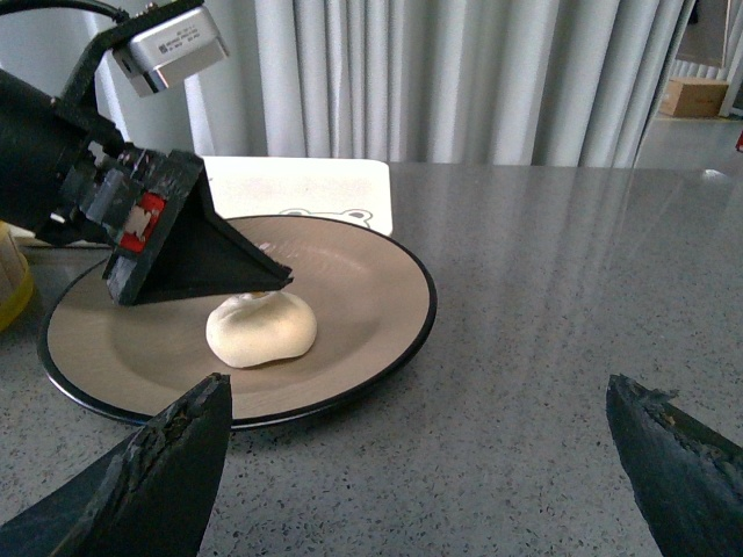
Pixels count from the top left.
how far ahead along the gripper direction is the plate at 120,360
Approx. 0.111 metres.
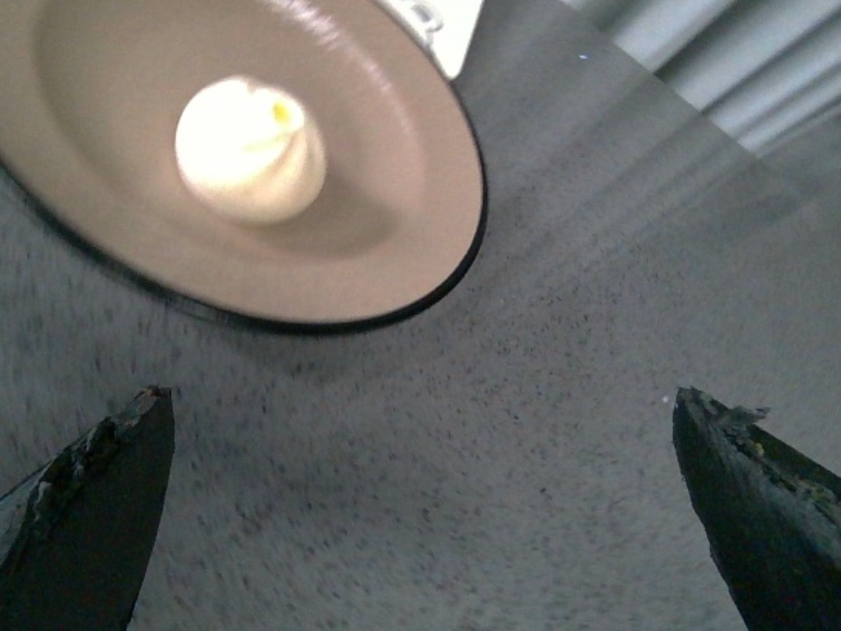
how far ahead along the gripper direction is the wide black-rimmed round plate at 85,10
Approx. 0.182 metres.
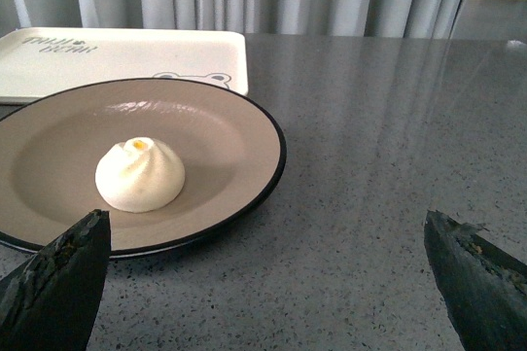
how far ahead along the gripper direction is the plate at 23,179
Approx. 0.138 metres.
